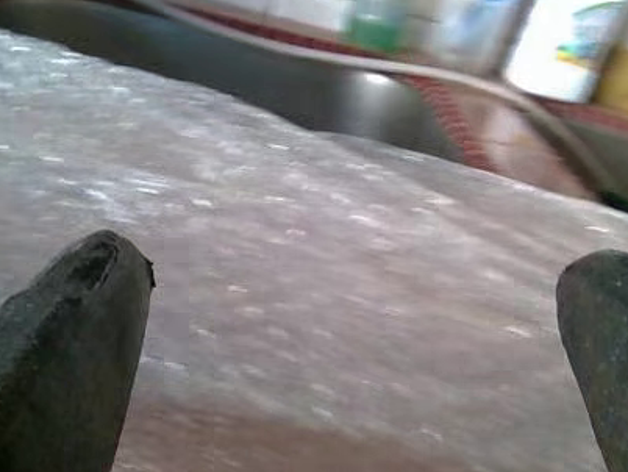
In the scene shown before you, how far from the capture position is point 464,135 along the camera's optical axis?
0.50m

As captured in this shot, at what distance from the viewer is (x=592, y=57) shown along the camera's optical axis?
2.136 feet

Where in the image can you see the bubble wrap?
(206, 232)

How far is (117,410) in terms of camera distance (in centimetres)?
8.4

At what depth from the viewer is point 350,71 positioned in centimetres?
62.6

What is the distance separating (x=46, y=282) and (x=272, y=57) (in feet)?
1.87

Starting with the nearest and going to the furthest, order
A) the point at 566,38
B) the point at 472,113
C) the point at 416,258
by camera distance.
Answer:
the point at 416,258, the point at 472,113, the point at 566,38

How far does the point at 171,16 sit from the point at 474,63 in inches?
12.20

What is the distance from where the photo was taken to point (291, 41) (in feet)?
2.05

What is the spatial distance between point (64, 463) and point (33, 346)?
0.044 feet

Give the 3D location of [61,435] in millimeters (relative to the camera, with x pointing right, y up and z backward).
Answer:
(-28, -22, -67)

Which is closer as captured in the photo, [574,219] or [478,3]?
[574,219]

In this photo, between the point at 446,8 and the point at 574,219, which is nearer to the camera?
the point at 574,219

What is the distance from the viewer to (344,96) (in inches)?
25.14

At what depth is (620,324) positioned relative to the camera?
8.3 centimetres

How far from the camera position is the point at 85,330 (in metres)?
0.07

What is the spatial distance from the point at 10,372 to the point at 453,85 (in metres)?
0.60

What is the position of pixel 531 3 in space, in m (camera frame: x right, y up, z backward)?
(0.227, 0.243, -0.659)
